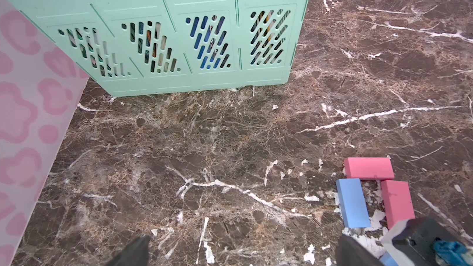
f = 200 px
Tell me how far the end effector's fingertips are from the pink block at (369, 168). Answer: 26.2 cm away.
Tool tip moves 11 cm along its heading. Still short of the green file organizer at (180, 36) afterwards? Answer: yes
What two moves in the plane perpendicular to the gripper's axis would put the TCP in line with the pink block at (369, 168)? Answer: You'd move 18.3 cm to the right and 8.0 cm down.
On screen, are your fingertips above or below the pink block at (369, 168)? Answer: The fingertips appear below the pink block at (369, 168) in the photo.
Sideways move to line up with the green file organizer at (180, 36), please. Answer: 8.2 cm to the left.
